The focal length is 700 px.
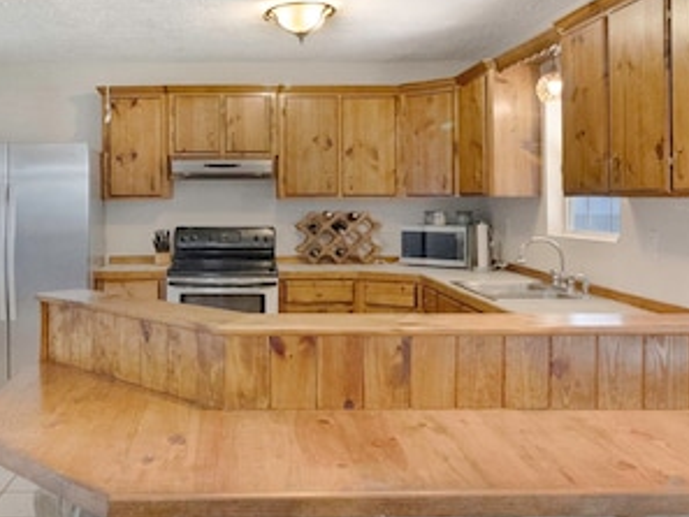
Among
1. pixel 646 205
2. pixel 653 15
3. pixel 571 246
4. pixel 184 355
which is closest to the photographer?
pixel 184 355

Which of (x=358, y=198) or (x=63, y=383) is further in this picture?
(x=358, y=198)

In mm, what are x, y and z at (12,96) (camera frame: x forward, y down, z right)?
(4681, -1171, -2386)

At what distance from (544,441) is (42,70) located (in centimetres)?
428

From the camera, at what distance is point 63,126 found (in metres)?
4.74

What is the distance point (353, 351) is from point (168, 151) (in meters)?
3.06

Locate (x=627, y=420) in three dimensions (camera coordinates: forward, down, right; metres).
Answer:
(2.03, 0.43, 0.72)

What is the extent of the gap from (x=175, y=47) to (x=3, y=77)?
1.41 m

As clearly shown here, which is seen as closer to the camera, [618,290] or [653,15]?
[653,15]

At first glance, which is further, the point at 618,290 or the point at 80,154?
the point at 80,154

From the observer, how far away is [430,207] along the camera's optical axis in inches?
208

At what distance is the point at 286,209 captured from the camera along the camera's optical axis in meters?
5.10

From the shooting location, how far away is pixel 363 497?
1.46 m

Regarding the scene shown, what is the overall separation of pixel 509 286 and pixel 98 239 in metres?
2.56

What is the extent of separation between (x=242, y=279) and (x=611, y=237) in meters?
2.09

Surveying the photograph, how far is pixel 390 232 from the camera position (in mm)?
5258

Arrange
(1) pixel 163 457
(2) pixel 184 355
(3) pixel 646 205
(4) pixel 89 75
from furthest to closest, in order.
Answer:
(4) pixel 89 75
(3) pixel 646 205
(2) pixel 184 355
(1) pixel 163 457

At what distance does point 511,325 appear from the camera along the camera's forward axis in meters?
2.08

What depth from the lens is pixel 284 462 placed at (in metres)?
1.60

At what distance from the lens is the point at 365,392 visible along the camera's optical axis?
2.02m

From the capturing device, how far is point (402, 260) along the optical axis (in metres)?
5.15

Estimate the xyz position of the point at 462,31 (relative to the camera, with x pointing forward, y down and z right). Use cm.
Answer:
(424, -134, 66)

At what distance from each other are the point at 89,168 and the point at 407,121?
2146 mm
